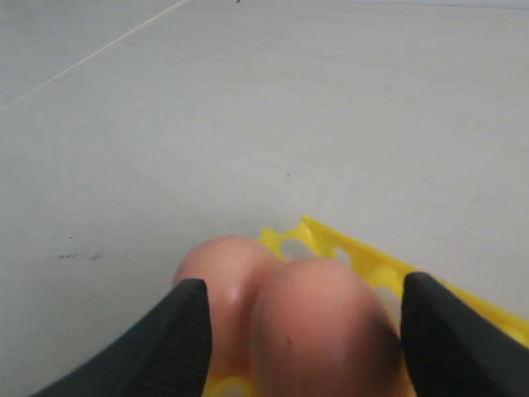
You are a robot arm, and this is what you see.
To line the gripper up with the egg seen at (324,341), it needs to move 4 mm right.
